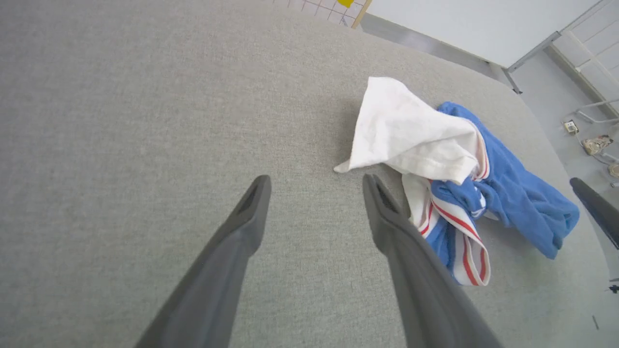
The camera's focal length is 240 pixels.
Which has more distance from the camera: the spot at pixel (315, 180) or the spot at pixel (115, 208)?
The spot at pixel (315, 180).
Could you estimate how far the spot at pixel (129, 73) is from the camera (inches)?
About 7.2 inches.
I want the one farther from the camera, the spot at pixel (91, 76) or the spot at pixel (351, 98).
The spot at pixel (351, 98).
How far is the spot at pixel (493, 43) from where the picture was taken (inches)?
About 49.0 inches.
